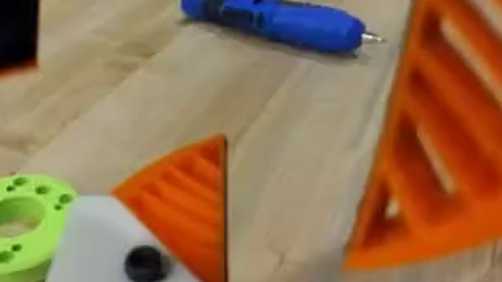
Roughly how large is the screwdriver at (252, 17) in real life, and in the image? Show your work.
Real size ≈ 22.5 cm
Endpoints: (179, 5), (380, 39)
Size in pixels = √((380 - 179)² + (39 - 5)²) = 204 px
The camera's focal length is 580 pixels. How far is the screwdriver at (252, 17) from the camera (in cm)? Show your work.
Distance = focal length · real size / size in pixels = 580 · 22.5 / 204 = 64.0 cm
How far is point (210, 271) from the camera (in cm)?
12.4
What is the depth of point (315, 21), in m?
0.590
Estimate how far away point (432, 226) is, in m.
0.110
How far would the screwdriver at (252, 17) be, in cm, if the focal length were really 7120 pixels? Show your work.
Distance = focal length · real size / size in pixels = 7120 · 22.5 / 204 = 785.3 cm
